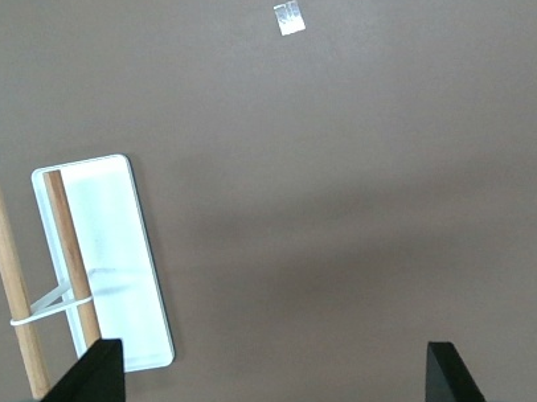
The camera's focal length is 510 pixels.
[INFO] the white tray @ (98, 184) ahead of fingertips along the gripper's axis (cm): 37.4
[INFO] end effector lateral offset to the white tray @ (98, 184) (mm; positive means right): -212
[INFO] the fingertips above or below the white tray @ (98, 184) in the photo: below
